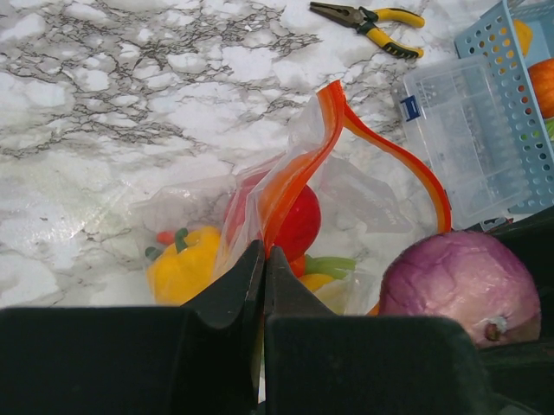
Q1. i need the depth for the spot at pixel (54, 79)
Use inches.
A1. Roughly 12.3 in

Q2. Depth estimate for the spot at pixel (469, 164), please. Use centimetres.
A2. Roughly 41.9 cm

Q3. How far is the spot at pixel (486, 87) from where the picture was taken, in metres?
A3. Roughly 0.438 m

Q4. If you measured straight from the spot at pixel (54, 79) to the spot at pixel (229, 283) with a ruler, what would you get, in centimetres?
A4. Roughly 32.5 cm

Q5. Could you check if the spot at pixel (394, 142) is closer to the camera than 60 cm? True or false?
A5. True

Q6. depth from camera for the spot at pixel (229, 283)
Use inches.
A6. Roughly 3.8 in

